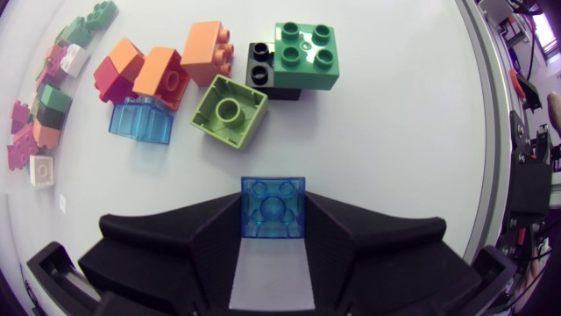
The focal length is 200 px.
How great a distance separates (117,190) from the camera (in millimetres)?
116

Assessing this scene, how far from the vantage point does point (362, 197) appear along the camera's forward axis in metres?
0.115

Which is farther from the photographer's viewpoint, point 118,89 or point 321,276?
point 118,89

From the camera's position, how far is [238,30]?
0.434 feet

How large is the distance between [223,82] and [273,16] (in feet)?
0.252

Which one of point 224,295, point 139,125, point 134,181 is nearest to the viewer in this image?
point 224,295

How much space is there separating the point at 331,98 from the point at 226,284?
0.394 feet

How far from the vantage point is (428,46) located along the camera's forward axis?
13.1cm

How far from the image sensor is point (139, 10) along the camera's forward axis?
5.56 inches

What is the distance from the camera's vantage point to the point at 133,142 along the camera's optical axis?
0.121 meters

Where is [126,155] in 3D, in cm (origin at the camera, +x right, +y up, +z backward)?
(-10.9, -0.9, -12.0)

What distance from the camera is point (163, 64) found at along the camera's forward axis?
9.6 centimetres

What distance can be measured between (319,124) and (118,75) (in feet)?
0.450

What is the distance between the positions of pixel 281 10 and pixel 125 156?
0.167m

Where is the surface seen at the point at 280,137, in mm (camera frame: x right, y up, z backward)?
(5, 3, -120)

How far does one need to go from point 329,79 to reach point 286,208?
6.8 centimetres

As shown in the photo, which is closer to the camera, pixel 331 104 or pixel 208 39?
pixel 208 39

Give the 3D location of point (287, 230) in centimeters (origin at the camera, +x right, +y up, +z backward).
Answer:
(0.8, -4.5, -9.7)

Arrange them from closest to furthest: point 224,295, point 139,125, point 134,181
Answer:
point 224,295, point 139,125, point 134,181

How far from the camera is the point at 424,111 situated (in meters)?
0.122

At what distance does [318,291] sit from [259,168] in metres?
0.076

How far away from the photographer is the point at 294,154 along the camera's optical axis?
119 millimetres

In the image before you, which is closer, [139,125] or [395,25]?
[139,125]
